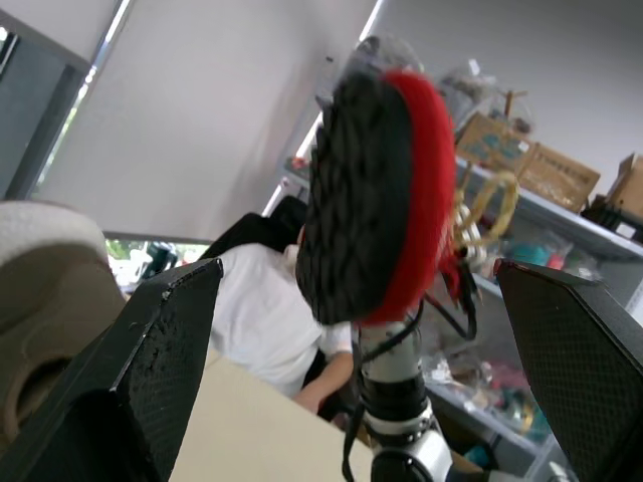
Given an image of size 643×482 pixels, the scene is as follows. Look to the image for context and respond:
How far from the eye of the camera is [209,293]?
0.314ft

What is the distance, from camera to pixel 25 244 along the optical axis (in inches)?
7.77

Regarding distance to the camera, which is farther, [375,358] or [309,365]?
[309,365]

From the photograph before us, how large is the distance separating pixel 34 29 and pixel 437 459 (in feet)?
3.513

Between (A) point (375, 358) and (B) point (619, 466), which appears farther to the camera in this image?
(A) point (375, 358)

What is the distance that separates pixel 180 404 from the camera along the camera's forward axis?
7.5 cm

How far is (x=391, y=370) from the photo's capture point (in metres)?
0.333

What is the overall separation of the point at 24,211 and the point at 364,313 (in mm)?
197

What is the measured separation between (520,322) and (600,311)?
0.092 ft

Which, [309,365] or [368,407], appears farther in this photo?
[309,365]

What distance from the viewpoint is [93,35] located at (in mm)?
931

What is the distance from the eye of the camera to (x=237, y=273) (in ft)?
4.174

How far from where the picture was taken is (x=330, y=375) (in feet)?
3.702

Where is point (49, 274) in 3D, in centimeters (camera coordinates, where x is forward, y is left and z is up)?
(19.8, 13.9, -1.7)

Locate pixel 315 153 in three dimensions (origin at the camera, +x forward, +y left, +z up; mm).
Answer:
(174, 4, 39)

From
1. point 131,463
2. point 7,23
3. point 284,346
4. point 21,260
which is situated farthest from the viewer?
point 284,346

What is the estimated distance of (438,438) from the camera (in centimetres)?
36.8

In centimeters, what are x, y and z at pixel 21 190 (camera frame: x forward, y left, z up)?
(81.0, 63.1, 10.7)

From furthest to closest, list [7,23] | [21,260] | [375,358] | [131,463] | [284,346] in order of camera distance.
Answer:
[284,346]
[7,23]
[375,358]
[21,260]
[131,463]

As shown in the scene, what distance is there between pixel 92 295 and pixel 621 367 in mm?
224

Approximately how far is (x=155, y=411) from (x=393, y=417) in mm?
318

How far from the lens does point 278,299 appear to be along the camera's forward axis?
123.8cm

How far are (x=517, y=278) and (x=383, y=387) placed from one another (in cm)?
26.9
